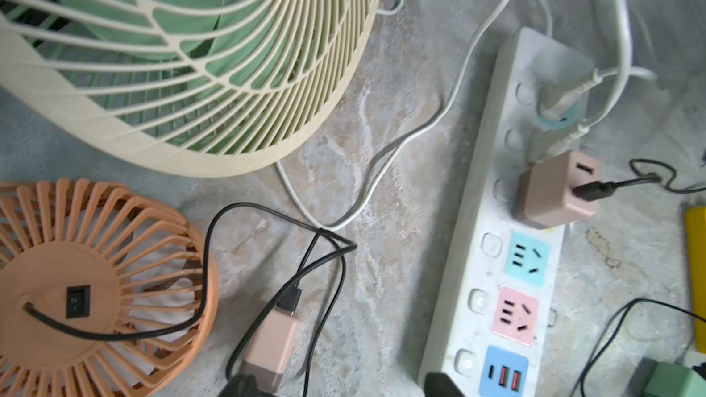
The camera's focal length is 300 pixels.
Q: Operator question: is the white power strip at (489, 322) to the gripper's left in this view? (Y/N)
A: N
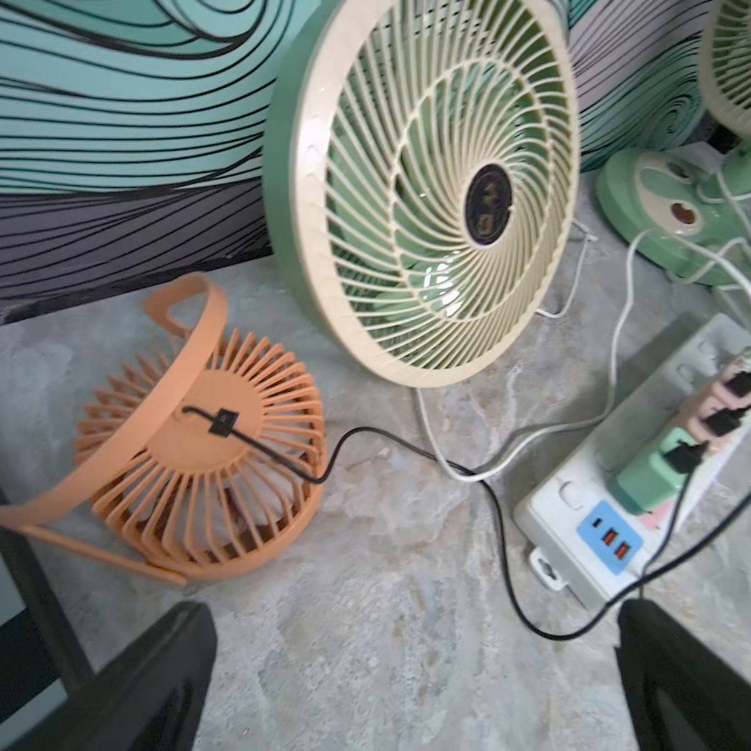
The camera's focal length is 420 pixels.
Q: Operator question: is the white power strip to the gripper's left in this view? (Y/N)
A: N
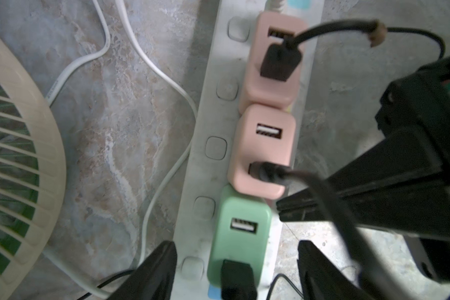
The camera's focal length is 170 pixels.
Q: Operator question: is the white power strip to the gripper's left in this view? (Y/N)
A: Y
